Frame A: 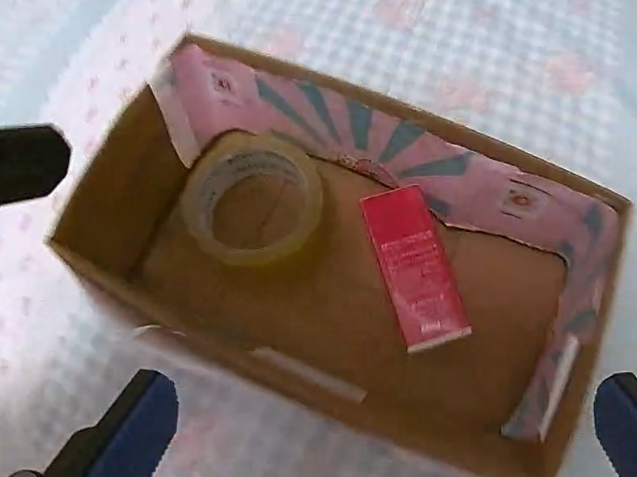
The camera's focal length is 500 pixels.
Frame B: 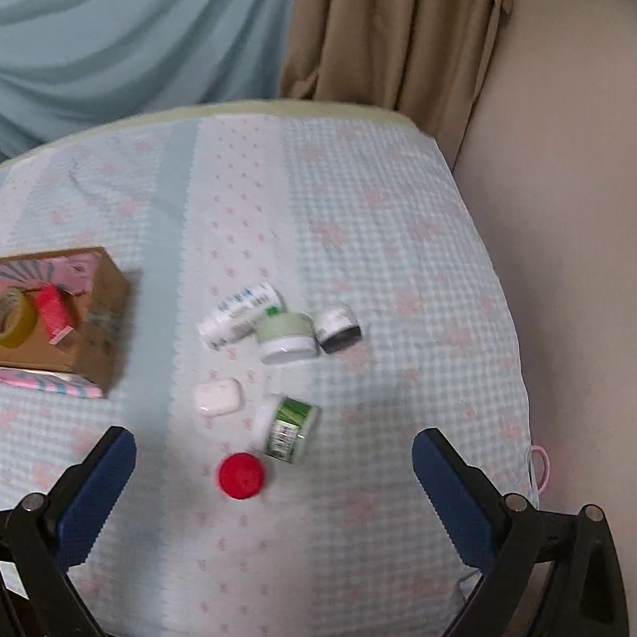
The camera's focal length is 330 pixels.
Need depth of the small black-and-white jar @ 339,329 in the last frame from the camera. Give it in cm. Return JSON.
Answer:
{"value_cm": 37.4}
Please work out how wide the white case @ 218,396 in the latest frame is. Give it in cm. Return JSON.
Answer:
{"value_cm": 5.7}
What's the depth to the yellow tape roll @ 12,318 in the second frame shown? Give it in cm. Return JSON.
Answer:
{"value_cm": 42.4}
